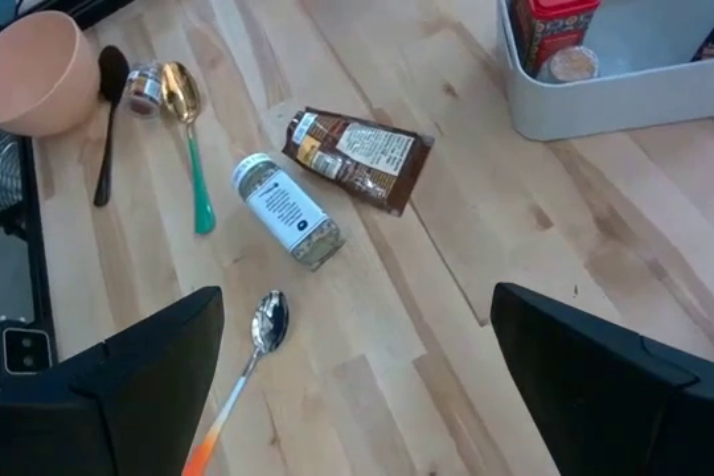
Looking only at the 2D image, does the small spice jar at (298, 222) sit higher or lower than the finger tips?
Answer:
higher
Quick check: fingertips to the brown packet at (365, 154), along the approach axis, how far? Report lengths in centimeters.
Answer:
about 29.3 cm
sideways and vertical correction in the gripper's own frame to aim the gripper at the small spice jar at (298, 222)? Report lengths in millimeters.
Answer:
34 mm to the left; 56 mm down
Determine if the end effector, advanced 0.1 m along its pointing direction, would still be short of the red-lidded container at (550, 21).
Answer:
yes
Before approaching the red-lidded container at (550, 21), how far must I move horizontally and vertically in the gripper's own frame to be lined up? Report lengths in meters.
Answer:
0.149 m to the right; 0.091 m up
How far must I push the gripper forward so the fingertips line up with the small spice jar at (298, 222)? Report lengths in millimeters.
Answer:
about 228 mm
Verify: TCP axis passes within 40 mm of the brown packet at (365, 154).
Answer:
yes
